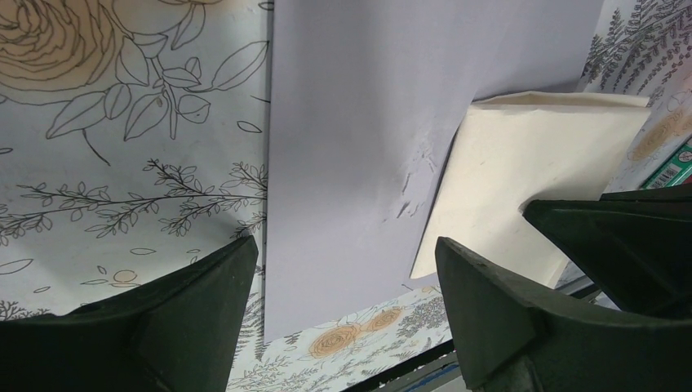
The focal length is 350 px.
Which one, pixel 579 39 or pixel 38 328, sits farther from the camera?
pixel 579 39

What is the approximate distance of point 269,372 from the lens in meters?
0.241

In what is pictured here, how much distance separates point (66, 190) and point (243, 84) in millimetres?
61

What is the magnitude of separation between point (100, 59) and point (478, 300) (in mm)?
118

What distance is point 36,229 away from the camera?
0.107 m

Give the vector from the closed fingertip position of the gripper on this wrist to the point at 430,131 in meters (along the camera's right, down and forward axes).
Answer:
(0.039, -0.049, 0.005)

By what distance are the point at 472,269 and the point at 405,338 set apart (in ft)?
0.769

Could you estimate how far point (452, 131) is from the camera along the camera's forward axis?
160mm

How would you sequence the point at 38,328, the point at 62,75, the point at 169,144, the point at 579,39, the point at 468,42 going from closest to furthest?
the point at 38,328, the point at 62,75, the point at 169,144, the point at 468,42, the point at 579,39

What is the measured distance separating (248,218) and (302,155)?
0.034m

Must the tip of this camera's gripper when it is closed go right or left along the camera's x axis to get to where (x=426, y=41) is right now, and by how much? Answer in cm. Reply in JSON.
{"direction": "right", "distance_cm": 3.0}

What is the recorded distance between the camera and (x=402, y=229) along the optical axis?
0.195 meters

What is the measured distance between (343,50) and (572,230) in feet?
0.539

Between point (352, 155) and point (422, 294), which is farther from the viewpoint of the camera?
point (422, 294)

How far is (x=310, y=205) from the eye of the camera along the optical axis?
152 millimetres

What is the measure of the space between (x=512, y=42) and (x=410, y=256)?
130 mm

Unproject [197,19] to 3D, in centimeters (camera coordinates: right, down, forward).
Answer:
(-3.9, -4.6, 8.9)

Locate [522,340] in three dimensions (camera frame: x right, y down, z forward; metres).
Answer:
(0.037, 0.030, 0.074)

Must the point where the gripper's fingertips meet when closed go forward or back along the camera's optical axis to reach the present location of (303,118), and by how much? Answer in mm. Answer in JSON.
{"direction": "back", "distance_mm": 27}

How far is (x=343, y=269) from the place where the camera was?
196mm

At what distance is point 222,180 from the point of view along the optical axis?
12.4 centimetres

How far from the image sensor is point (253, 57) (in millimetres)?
102

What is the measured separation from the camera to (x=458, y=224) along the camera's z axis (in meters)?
0.209

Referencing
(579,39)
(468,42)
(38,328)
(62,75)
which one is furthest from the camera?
(579,39)

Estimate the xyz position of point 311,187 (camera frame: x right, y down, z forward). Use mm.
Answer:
(-15, -5, 145)

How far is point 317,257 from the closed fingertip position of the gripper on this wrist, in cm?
3.4

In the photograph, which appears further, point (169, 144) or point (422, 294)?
point (422, 294)
